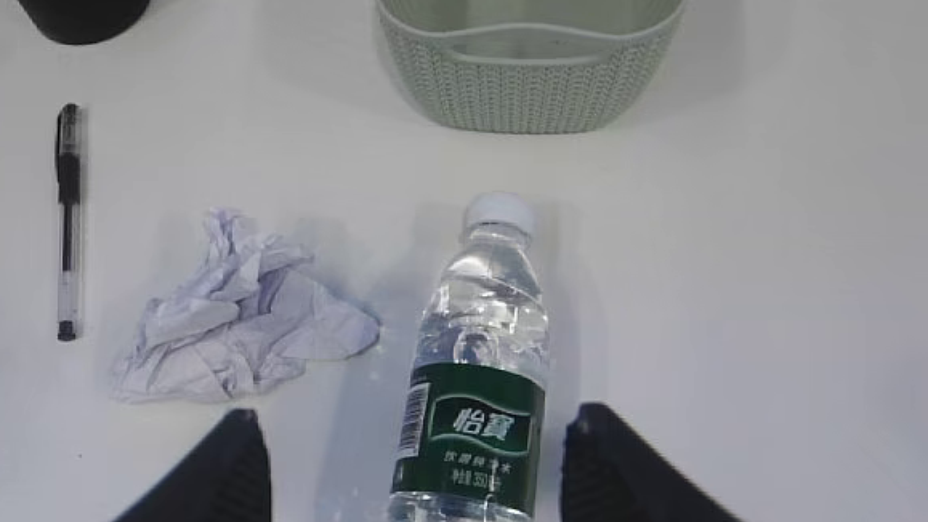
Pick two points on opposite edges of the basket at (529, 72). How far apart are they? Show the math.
Physical size ≈ 13.6 cm
Opposite edges: (379, 22), (678, 22)
Size in the image = 678 - 379 = 299 px
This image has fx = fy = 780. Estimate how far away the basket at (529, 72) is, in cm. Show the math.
Depth = focal length * physical size / size in the image = 780 * 13.6 / 299 = 35.5 cm
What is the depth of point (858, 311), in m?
0.380
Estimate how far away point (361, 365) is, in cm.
39.1
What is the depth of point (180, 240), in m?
0.432
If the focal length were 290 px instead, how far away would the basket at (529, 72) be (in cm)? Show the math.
Depth = focal length * physical size / size in the image = 290 * 13.6 / 299 = 13.2 cm
